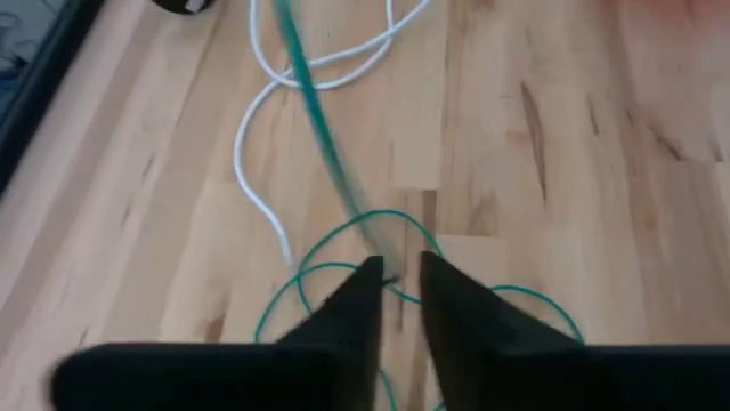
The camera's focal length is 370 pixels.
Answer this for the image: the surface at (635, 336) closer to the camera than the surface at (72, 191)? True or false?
true

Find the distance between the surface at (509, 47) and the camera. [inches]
11.4

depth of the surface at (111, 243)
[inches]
10.7

